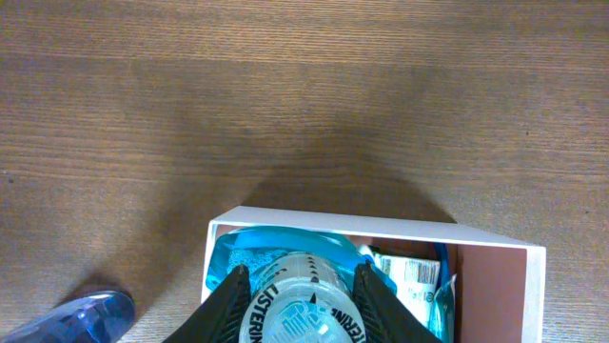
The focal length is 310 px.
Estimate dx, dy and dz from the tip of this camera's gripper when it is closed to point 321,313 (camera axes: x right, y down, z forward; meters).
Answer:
(0.005, 0.001, -0.020)

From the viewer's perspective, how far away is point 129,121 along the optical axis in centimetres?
26.3

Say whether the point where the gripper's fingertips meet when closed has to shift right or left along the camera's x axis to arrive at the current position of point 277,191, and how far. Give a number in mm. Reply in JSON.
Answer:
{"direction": "left", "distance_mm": 23}

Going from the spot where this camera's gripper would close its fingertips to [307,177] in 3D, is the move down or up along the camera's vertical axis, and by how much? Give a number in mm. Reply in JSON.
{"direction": "up", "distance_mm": 29}

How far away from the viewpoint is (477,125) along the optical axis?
27.0 centimetres

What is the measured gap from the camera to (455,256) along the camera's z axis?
0.26 meters

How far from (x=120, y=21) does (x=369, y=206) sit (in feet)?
0.88

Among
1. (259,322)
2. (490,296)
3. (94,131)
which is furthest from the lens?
(94,131)

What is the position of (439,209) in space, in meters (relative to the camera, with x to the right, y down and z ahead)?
(0.116, 0.032, 0.267)

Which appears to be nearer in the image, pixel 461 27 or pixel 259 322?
pixel 259 322

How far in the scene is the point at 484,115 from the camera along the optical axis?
0.886 ft

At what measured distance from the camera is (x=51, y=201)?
0.26 m

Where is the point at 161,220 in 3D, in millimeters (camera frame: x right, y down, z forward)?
(-122, 41, 261)

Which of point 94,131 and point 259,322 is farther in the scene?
point 94,131

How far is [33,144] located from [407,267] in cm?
32.4

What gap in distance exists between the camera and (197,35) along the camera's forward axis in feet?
0.88

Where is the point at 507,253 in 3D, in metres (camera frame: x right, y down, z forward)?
(0.131, 0.053, 0.198)

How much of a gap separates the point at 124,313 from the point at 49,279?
7.5 cm

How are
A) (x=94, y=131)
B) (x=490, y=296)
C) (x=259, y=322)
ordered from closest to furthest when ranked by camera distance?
(x=259, y=322)
(x=490, y=296)
(x=94, y=131)

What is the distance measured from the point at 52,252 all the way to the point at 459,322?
342 millimetres

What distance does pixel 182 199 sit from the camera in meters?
0.26

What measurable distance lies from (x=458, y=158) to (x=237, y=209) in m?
0.19

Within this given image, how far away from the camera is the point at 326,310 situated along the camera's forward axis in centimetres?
7.6

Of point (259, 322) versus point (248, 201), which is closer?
point (259, 322)

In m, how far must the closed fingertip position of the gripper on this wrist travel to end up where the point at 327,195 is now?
0.17

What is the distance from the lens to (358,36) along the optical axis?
27.0 cm

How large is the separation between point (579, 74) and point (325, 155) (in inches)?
9.39
